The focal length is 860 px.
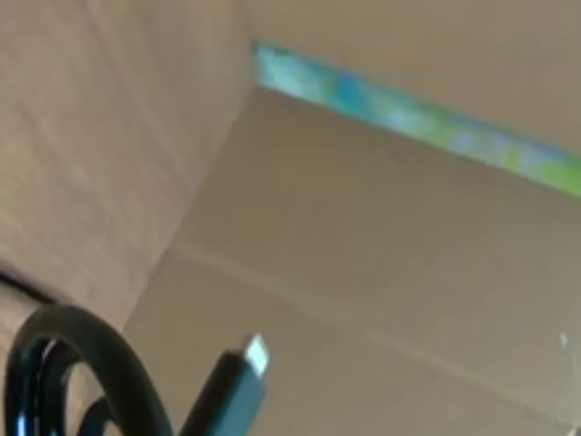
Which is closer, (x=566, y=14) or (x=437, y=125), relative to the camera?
(x=566, y=14)

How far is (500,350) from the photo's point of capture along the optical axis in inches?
32.32

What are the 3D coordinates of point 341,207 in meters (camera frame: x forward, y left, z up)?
(0.893, -0.050, 0.011)

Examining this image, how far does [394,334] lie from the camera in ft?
2.750

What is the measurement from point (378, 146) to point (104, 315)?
334mm

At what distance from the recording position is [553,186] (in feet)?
2.862

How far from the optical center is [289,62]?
912 mm

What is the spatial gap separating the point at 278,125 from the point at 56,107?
1.235ft

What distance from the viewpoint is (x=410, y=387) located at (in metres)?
0.817

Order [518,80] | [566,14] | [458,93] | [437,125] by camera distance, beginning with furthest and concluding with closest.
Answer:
[437,125]
[458,93]
[518,80]
[566,14]

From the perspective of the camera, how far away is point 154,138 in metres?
0.761

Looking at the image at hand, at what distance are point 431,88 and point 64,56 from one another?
1.245ft

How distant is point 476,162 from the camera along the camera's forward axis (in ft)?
2.927

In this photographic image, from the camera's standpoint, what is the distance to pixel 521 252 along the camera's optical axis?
85.3cm

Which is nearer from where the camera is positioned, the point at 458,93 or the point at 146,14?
the point at 146,14

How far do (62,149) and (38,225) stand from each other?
6.1cm

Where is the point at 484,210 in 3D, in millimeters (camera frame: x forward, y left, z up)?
(873, -188, 8)

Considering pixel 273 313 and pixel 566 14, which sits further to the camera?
pixel 273 313

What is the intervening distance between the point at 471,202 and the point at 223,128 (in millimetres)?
263

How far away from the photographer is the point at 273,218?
35.27 inches

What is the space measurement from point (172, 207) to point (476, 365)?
12.90 inches

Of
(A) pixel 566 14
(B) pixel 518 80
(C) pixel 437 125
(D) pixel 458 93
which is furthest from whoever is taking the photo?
(C) pixel 437 125

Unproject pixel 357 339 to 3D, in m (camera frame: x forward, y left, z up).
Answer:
(0.840, -0.062, -0.117)
